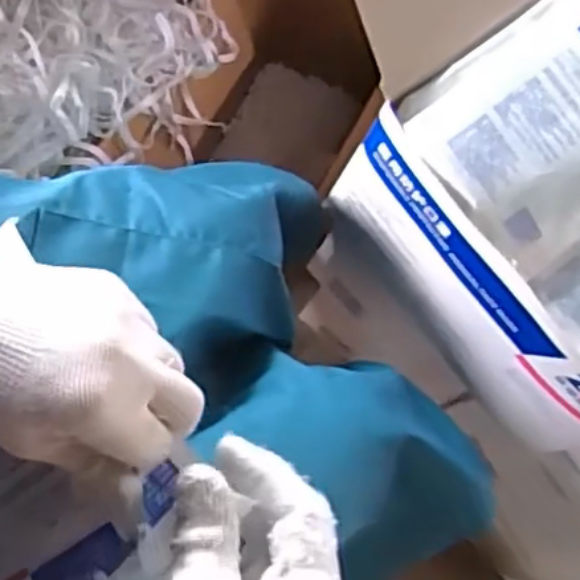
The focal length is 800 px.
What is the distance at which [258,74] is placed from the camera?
3.452 feet

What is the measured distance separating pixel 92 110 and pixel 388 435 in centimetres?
36.2

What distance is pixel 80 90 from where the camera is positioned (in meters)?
0.651

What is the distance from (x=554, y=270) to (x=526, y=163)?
7.3cm

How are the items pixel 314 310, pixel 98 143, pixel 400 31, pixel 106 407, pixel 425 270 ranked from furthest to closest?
pixel 314 310, pixel 98 143, pixel 425 270, pixel 400 31, pixel 106 407

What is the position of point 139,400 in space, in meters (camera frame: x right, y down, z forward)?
(-0.061, 0.045, 0.321)

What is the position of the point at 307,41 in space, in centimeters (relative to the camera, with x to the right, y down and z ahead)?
(2.0, -31.2, 102.3)

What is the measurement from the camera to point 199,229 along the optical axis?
1.684 ft

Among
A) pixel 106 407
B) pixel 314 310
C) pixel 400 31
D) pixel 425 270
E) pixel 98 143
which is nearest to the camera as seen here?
pixel 106 407

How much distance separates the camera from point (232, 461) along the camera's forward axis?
0.358 meters

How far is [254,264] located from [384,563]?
255mm

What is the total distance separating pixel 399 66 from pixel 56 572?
360mm

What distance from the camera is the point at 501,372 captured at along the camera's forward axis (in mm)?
579

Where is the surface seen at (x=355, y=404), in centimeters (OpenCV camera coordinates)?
(4.1, 7.4, 52.7)

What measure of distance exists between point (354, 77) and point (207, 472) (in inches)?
32.01

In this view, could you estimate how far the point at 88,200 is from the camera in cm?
49.7

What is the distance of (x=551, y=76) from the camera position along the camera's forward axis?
0.528 meters

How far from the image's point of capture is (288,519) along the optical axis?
0.341 meters

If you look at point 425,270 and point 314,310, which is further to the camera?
point 314,310

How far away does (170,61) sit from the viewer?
68.3cm

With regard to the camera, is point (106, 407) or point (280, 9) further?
point (280, 9)

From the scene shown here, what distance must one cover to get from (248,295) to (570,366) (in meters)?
0.202
